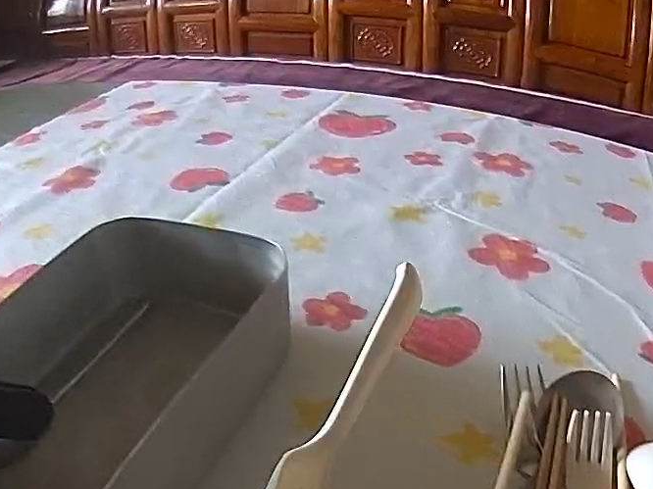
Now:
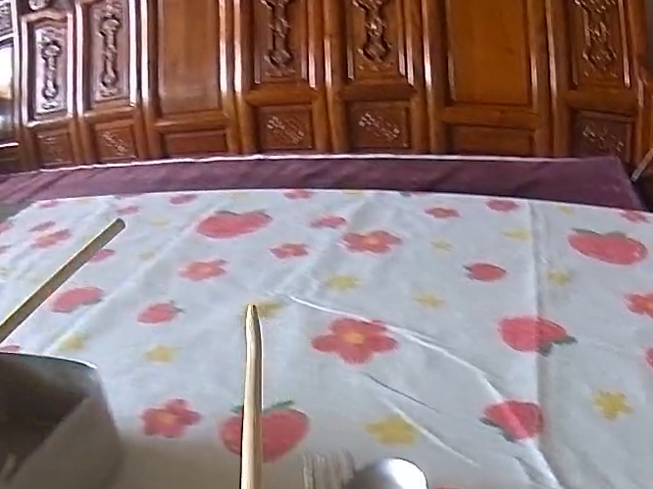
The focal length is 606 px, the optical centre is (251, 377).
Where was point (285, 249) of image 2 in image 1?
[419, 157]
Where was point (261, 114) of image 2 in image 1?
[352, 23]
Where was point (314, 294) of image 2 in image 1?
[459, 205]
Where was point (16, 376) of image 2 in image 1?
[170, 247]
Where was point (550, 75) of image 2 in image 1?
[649, 33]
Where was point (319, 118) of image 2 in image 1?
[411, 35]
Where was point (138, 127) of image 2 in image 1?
[220, 22]
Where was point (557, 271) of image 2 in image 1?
out of view
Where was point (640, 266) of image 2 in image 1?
out of view
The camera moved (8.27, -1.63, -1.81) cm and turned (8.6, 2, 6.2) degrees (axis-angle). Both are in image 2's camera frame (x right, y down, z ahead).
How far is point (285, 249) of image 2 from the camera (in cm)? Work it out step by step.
In image 1: (419, 157)
Lens distortion: too large to triangulate
Estimated depth ~ 55.2 cm
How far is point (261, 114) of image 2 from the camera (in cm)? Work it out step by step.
In image 1: (352, 23)
Lens distortion: too large to triangulate
Estimated depth ~ 130.9 cm
